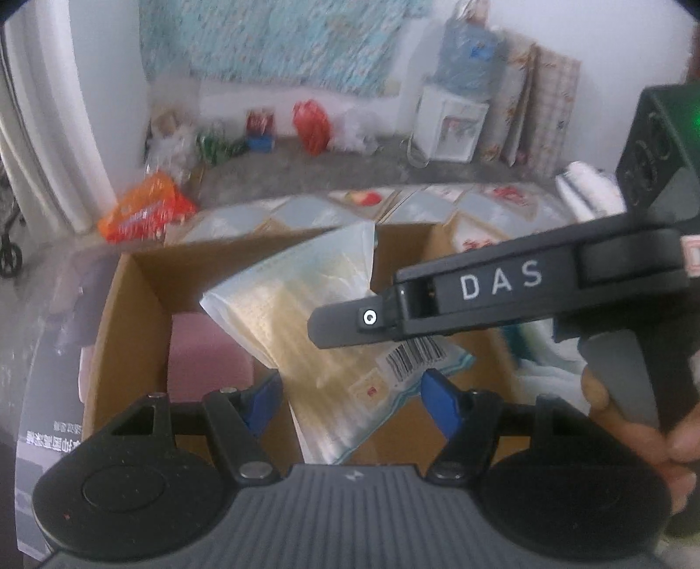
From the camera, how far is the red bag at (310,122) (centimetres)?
Maybe 137.7 cm.

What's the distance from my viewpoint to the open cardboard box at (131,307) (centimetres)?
Depth: 23.5 cm.

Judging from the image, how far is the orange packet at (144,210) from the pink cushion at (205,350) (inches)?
Estimated: 45.4 in.

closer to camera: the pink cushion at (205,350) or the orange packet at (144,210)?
I'd say the pink cushion.

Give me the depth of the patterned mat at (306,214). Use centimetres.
I'd estimate 45.9 cm.

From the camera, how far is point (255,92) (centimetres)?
Somewhere near 132.3 cm.

